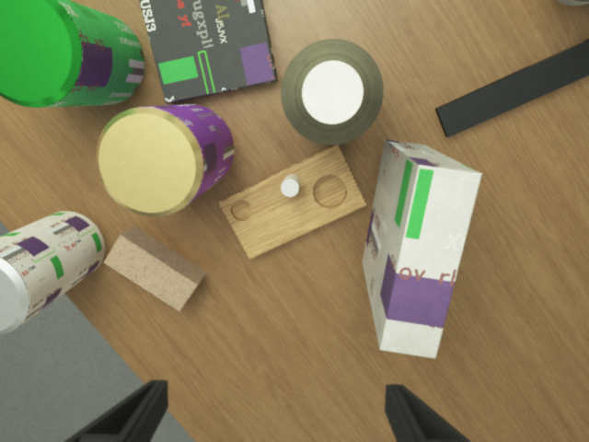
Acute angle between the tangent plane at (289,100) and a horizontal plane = 62°
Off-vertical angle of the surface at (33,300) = 1°
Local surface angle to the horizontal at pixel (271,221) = 0°
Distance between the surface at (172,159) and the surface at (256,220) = 12.6cm
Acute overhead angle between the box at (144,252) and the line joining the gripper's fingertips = 33°
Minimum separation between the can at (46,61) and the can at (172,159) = 3.1cm
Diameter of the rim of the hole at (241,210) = 2.0cm
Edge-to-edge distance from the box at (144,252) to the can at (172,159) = 6.0cm
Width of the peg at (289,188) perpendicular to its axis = 1.5cm
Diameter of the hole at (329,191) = 3.0cm
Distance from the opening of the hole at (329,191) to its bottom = 1.0cm
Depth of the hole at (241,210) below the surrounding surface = 0.7cm
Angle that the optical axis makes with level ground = 74°
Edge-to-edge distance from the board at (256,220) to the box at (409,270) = 0.6cm
